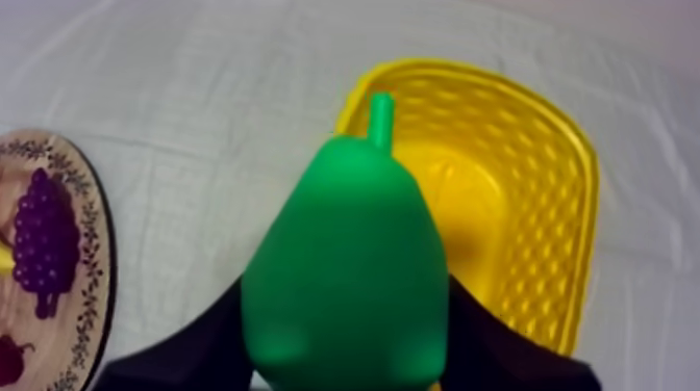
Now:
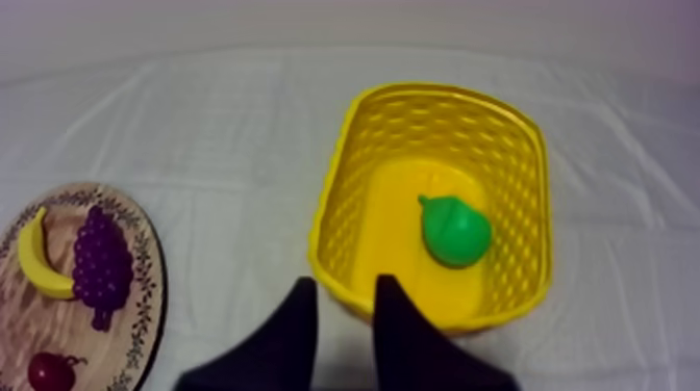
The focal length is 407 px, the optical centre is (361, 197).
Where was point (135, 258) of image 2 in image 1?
[83, 234]
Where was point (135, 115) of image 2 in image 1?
[100, 47]
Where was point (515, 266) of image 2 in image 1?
[527, 316]
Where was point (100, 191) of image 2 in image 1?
[51, 144]
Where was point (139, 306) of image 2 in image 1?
[84, 294]
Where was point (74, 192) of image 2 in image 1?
[24, 142]
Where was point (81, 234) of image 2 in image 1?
[22, 205]
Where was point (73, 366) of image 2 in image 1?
[22, 353]
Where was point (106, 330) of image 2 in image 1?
[52, 316]
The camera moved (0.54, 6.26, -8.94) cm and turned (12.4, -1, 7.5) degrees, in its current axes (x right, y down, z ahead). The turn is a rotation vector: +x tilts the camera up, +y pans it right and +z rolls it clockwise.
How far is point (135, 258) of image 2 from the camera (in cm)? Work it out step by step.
Match in image 1: (83, 234)
Lens distortion: too large to triangulate
Depth ≈ 36.9 cm
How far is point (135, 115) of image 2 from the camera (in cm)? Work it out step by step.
Match in image 1: (100, 47)
Lens distortion: too large to triangulate
Depth ≈ 47.8 cm
